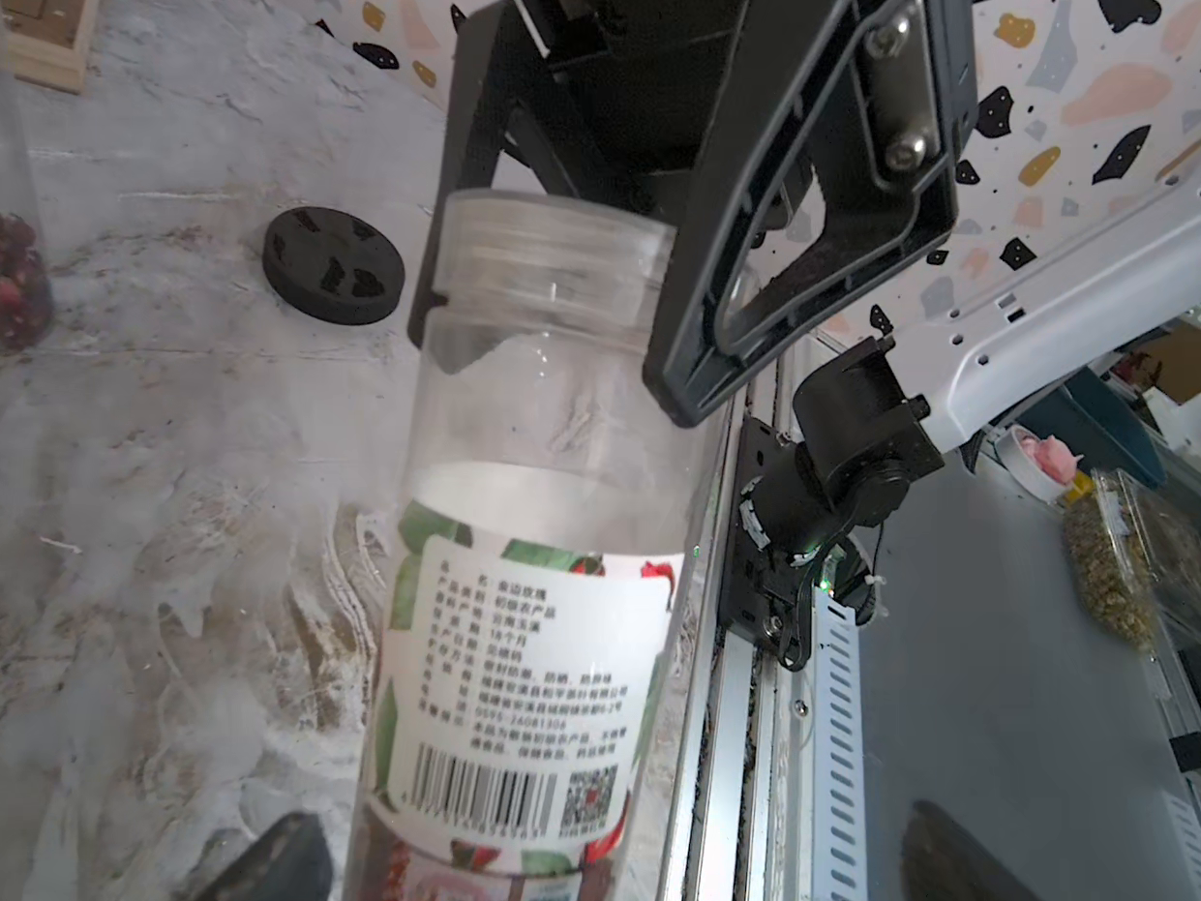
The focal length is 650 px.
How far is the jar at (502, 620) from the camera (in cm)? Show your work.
Physical size ≈ 5.5 cm
Endpoints: (390, 604), (670, 645)
Size in the image = sqrt((670 - 390)^2 + (645 - 604)^2) = 283 px
Distance = focal length * physical size / size in the image = 650 * 5.5 / 283 = 12.6 cm
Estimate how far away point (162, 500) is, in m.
0.31
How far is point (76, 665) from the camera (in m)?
0.26
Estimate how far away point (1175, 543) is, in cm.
66.5
